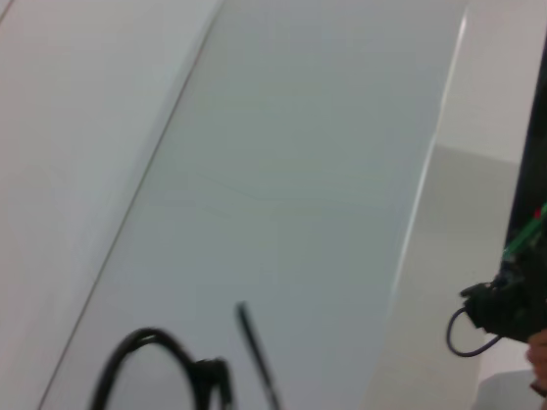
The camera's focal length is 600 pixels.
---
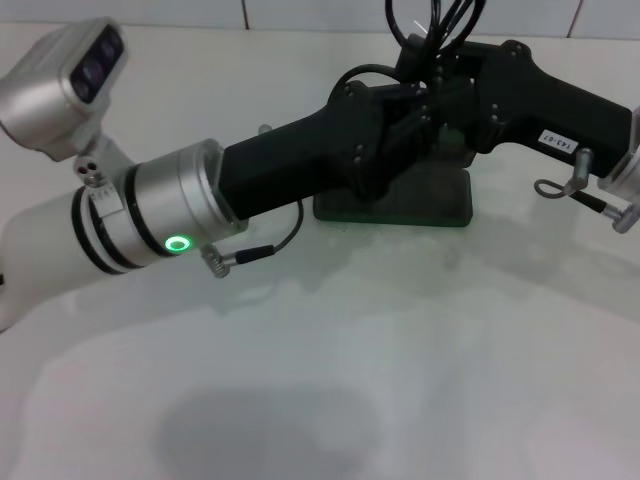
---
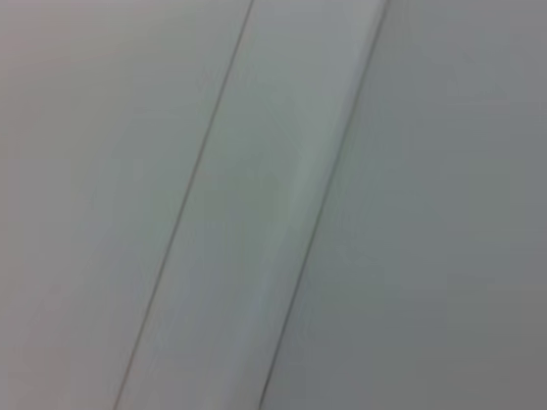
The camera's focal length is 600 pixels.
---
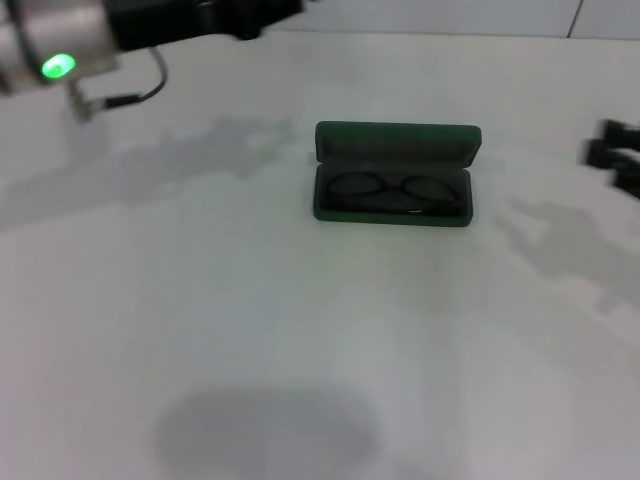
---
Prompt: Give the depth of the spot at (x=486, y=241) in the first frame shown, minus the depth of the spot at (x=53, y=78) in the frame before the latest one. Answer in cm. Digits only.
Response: 149.2

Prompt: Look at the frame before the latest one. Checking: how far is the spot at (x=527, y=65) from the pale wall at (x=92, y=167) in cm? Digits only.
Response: 65.2

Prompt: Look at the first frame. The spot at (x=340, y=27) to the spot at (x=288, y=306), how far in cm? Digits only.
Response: 46.8

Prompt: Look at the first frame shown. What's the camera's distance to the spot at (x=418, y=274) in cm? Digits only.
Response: 181.3

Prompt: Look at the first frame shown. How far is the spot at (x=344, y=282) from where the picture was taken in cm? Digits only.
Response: 80.0

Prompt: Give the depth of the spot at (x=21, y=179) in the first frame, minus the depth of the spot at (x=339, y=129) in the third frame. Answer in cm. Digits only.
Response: -28.2

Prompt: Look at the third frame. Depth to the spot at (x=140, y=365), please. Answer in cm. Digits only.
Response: 52.4

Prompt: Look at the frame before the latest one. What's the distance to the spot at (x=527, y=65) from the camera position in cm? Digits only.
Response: 82.9

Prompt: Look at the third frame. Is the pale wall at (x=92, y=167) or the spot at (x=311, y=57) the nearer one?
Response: pale wall at (x=92, y=167)

